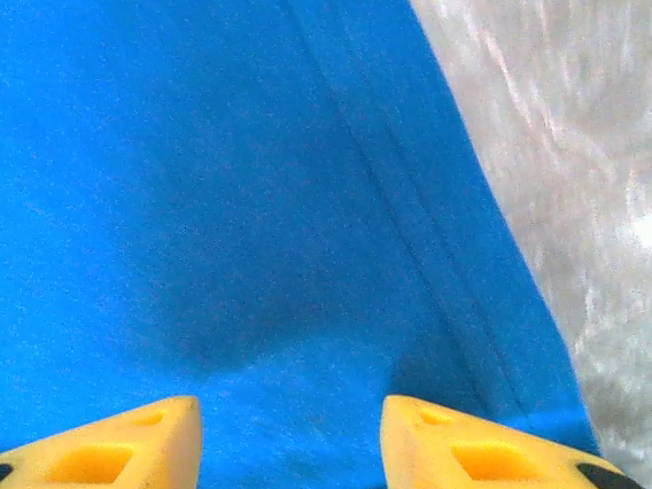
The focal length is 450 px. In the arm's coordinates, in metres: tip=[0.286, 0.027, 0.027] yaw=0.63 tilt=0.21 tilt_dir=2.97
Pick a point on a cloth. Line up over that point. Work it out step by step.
Cloth: pixel (147, 183)
Going straight down, the gripper lands at: (297, 387)
Error right in the picture ≈ -0.032 m
Error up in the picture ≈ 0.047 m
Picture right, in the arm's axes = (cos(yaw), sin(yaw)) = (cos(0.63), sin(0.63)) = (0.808, 0.589)
Picture up, in the arm's axes = (-sin(yaw), cos(yaw)) = (-0.589, 0.808)
Move = error right · picture right + error up · picture up = -0.032 · (0.808, 0.589) + 0.047 · (-0.589, 0.808) = (-0.054, 0.019) m
New position = tip + move = (0.286, 0.027) + (-0.054, 0.019) = (0.232, 0.046) m
Length of the move = √((-0.054)² + 0.019²) = 0.057 m
Already lined up (within 0.02 m)? 0.057 ≥ 0.02, so no
